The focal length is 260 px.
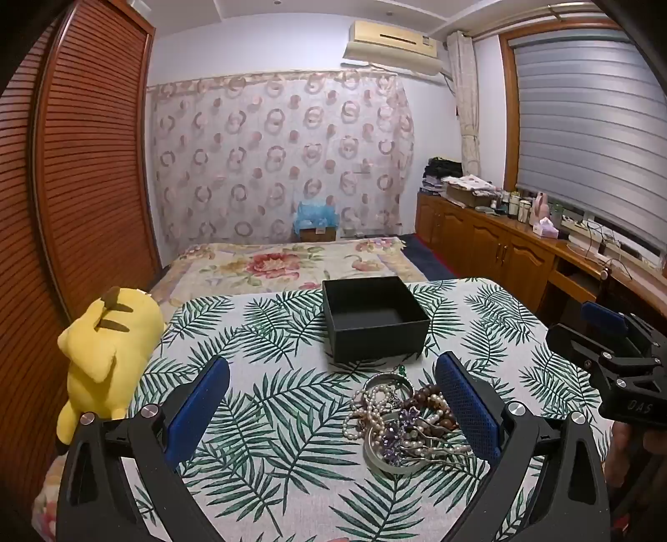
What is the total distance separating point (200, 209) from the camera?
192.9 cm

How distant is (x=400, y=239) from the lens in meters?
1.613

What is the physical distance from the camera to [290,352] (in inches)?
13.44

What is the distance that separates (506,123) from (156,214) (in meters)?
3.068

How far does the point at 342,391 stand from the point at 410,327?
11.6cm

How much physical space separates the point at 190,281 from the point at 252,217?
1184 millimetres

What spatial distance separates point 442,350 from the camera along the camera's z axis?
34.1cm

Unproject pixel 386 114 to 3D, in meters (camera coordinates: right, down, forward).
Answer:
(0.464, -1.478, 1.857)

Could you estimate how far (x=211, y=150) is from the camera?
5.665 ft

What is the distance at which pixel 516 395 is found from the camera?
250 mm

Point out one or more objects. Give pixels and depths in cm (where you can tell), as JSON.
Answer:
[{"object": "wooden wardrobe", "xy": [84, 167]}, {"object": "floral cover", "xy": [288, 263], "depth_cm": 129.9}, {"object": "low wooden cabinet", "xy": [492, 234], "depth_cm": 141.2}, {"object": "yellow plush toy", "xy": [106, 355]}]

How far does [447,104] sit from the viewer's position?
185.5 cm

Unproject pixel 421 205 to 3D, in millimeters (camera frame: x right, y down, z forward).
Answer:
(827, -734, 2234)

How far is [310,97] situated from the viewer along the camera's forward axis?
170.5 centimetres

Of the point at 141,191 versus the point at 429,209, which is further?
the point at 429,209

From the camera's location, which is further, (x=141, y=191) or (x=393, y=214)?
(x=393, y=214)

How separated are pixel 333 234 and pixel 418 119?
137.3 cm

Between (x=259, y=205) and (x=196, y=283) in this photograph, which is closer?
(x=196, y=283)
